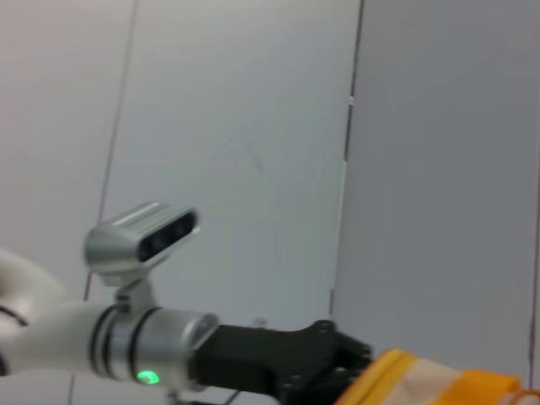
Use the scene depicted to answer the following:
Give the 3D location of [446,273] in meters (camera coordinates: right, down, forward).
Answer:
(0.236, 0.095, 0.756)

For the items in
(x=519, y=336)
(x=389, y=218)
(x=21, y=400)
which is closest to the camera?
(x=519, y=336)

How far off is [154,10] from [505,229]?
0.608 m

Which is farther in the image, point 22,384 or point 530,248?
point 22,384

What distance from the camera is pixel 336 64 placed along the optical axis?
3.333 feet

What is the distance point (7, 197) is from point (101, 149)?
144 millimetres

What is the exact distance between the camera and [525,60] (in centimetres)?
70.3

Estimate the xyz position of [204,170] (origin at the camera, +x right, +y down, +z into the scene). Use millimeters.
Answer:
(-105, -51, 905)

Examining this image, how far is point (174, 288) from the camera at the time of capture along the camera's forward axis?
2.863 feet

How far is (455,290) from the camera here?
0.737m

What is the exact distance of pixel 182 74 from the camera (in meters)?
0.902

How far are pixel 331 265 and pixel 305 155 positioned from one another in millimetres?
198

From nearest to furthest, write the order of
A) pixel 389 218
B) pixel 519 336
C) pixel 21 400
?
pixel 519 336
pixel 21 400
pixel 389 218

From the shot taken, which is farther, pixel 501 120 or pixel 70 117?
pixel 70 117

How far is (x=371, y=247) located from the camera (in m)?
0.912

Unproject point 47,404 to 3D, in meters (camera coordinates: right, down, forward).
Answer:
(-0.305, 0.278, 0.784)

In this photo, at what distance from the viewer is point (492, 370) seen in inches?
26.08

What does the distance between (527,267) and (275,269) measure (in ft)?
1.362

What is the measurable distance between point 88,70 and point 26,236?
0.838 ft

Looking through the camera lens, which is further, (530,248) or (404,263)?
(404,263)

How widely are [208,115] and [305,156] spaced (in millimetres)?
186

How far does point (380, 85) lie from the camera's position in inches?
37.78

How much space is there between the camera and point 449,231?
76.3cm
